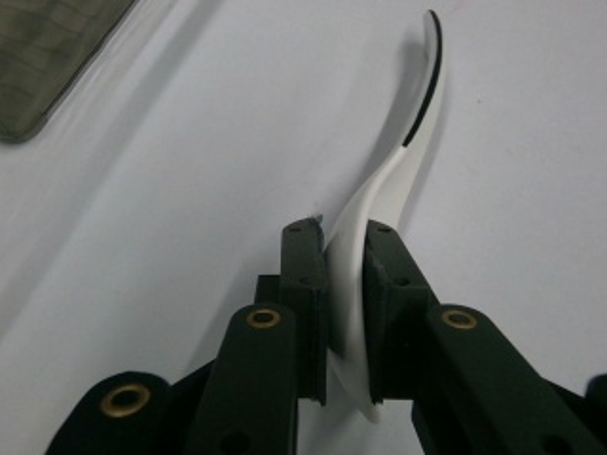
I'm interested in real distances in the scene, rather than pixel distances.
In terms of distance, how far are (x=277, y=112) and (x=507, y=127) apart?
0.080 m

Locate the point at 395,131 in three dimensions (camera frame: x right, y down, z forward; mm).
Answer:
(32, -33, 143)

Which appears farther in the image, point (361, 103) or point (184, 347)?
point (361, 103)

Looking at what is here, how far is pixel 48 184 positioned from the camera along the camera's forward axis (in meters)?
0.134

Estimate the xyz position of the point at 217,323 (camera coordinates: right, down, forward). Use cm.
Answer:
(-2.5, 2.7, 11.8)

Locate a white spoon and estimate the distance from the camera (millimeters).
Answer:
[389, 179], 123 millimeters

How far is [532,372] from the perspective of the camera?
5.9 centimetres

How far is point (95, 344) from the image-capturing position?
115mm

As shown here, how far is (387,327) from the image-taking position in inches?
3.02

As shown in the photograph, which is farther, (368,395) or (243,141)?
(243,141)

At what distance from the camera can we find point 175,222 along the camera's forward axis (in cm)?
12.9

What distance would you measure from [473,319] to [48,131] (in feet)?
0.478

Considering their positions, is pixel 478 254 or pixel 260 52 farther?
pixel 260 52

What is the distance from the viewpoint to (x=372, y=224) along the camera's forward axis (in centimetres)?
10.2

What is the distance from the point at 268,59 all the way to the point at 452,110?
7.0 centimetres

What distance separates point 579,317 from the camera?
11.9 cm

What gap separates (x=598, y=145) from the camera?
142mm

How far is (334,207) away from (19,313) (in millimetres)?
97
